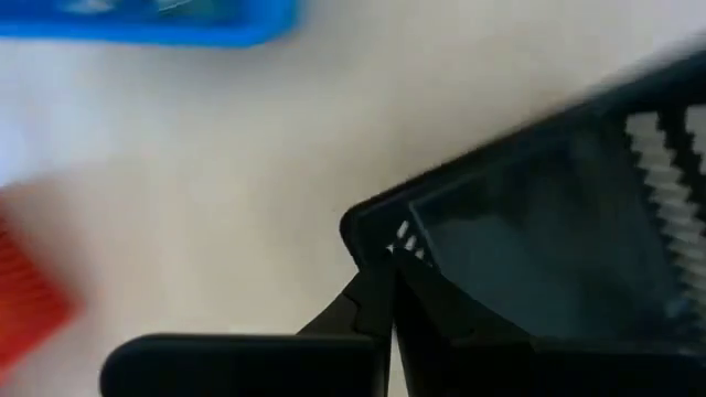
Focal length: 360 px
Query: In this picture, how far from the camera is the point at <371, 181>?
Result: 168 mm
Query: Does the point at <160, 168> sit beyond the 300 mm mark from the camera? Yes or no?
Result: No
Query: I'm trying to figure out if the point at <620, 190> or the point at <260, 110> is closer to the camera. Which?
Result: The point at <620, 190>
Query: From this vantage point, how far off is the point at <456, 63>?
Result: 150 mm
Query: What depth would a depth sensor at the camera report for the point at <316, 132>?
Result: 167 mm
